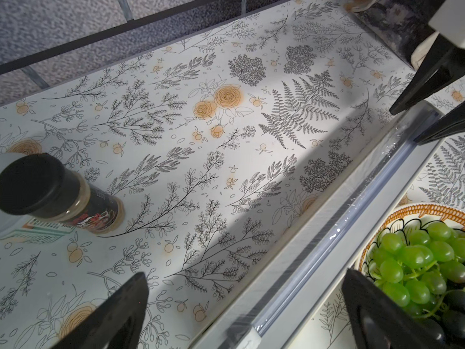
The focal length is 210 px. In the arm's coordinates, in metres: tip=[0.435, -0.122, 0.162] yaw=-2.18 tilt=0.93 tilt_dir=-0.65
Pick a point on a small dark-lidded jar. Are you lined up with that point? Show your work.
Small dark-lidded jar: pixel (37, 188)
Going straight down, the gripper lands at: (237, 276)
Offset right in the image ≈ -0.136 m
Offset up in the image ≈ 0.049 m
Image right, in the arm's axes = (cos(yaw), sin(yaw)) = (cos(-2.18), sin(-2.18)) = (-0.572, -0.820)
Image up, in the arm's axes = (-sin(yaw), cos(yaw)) = (0.820, -0.572)
Move = offset right · image right + offset up · image up = -0.136 · (-0.572, -0.820) + 0.049 · (0.820, -0.572) = (0.118, 0.083) m
Target = tip + move = (0.435, -0.122) + (0.118, 0.083) = (0.553, -0.039) m
Length of the move = √(0.118² + 0.083²) = 0.144 m
Lined up (within 0.02 m)? 0.144 ≥ 0.02, so no
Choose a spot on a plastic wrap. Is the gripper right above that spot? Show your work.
Plastic wrap: pixel (310, 258)
Going straight down, the gripper lands at: (237, 276)
Offset right in the image ≈ 0.058 m
Offset up in the image ≈ 0.013 m
Image right, in the arm's axes = (cos(yaw), sin(yaw)) = (cos(-2.18), sin(-2.18)) = (-0.572, -0.820)
Image up, in the arm's axes = (-sin(yaw), cos(yaw)) = (0.820, -0.572)
Move = offset right · image right + offset up · image up = 0.058 · (-0.572, -0.820) + 0.013 · (0.820, -0.572) = (-0.023, -0.055) m
Target = tip + move = (0.435, -0.122) + (-0.023, -0.055) = (0.412, -0.177) m
Length of the move = √((-0.023)² + (-0.055)²) = 0.060 m
Lined up (within 0.02 m)? 0.060 ≥ 0.02, so no
